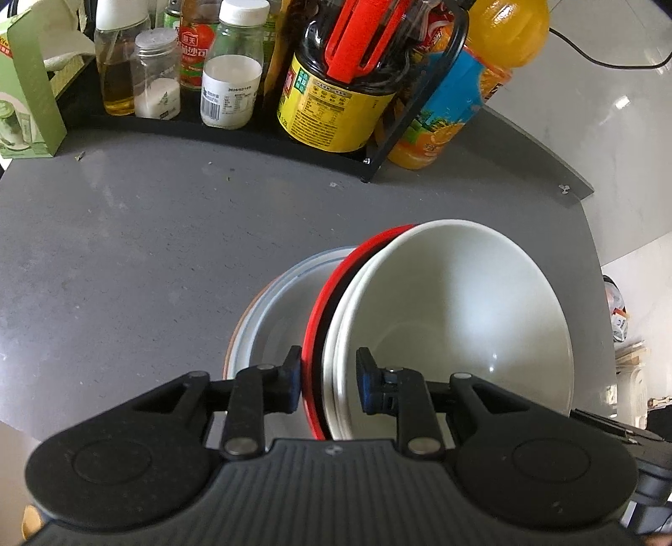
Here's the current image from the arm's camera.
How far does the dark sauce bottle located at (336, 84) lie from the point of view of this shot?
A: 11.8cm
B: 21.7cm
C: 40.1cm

B

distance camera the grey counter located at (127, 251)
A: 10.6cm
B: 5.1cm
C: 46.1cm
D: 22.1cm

D

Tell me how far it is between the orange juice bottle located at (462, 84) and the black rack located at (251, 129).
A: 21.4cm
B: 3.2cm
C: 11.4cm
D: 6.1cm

A

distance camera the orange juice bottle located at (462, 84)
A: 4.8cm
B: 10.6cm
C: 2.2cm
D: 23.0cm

D

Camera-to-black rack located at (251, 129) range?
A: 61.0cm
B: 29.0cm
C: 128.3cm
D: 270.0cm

B

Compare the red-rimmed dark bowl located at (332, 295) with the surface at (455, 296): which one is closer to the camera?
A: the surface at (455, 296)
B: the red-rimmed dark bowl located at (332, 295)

B

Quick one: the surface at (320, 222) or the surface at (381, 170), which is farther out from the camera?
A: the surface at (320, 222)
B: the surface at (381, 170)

B

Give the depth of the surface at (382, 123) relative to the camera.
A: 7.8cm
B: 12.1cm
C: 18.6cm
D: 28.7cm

D

